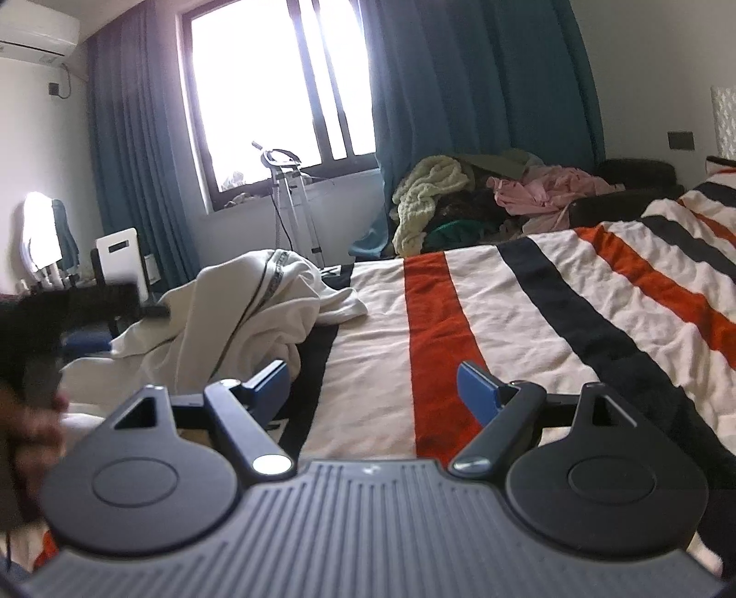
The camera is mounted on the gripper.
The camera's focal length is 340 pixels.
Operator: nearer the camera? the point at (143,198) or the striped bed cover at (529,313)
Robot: the striped bed cover at (529,313)
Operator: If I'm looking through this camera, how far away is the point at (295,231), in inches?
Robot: 72 in
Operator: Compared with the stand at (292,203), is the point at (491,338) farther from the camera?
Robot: no
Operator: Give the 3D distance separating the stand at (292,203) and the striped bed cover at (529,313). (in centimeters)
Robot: 157 cm
